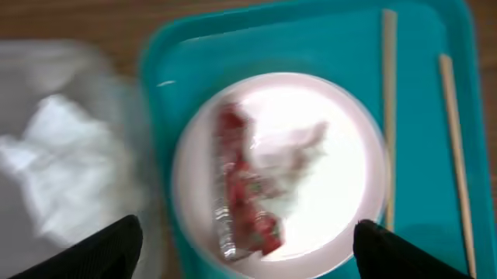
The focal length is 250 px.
Query: Does the white tissue wad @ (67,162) sit sideways between the red wrapper and the image's left edge?
Result: yes
Query: If someone said the red wrapper is to the right of the white tissue wad in this photo, would they be right?
Result: yes
